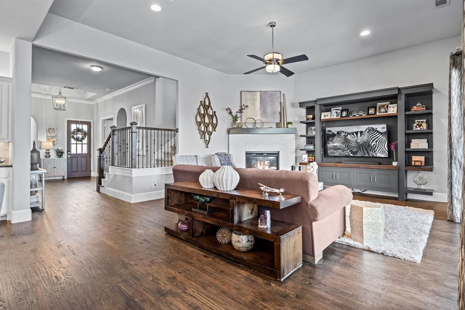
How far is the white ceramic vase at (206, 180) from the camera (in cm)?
264.8
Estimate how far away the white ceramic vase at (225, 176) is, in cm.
244.1
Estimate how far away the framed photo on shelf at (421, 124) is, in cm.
518.8
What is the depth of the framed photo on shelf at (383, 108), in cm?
565.6
